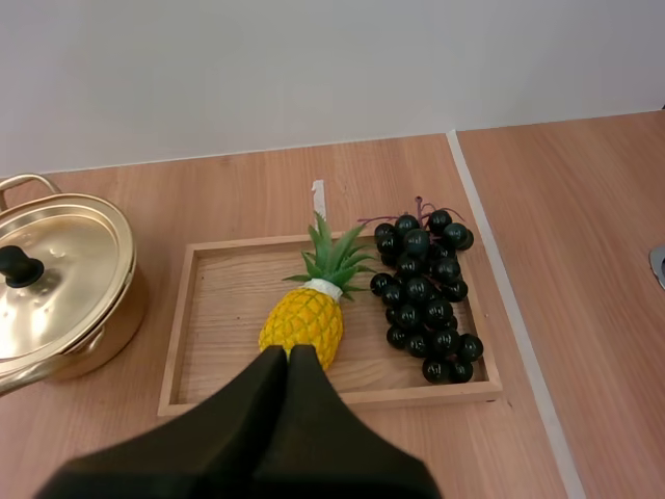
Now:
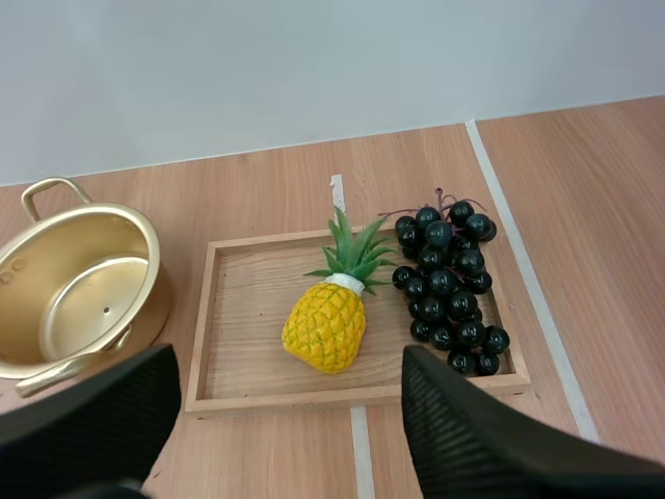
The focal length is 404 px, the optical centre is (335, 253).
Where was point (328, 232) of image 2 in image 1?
[308, 237]
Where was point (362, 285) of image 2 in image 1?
[340, 291]
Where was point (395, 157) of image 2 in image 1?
[376, 164]
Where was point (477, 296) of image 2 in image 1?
[453, 304]
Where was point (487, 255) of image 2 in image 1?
[464, 263]
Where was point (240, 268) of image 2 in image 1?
[218, 271]
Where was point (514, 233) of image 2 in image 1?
[491, 243]
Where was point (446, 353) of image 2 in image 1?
[421, 360]
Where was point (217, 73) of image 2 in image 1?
[200, 74]
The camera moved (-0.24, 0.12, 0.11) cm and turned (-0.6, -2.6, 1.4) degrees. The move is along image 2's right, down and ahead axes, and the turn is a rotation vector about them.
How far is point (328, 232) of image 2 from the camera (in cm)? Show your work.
Match in image 1: (308, 237)
Lens distortion: small
Without the rotation = (308, 237) rotated by (0.6, 2.6, -1.4) degrees = (326, 233)
Shift in x = 326 - 328 = -2 px, too small to triangulate
Depth by eye ≈ 38.7 cm
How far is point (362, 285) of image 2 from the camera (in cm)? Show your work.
Match in image 1: (340, 291)
Lens distortion: small
Without the rotation = (340, 291) rotated by (0.6, 2.6, -1.4) degrees = (359, 286)
Shift in x = 359 - 362 = -3 px, too small to triangulate
Depth by eye ≈ 32.4 cm
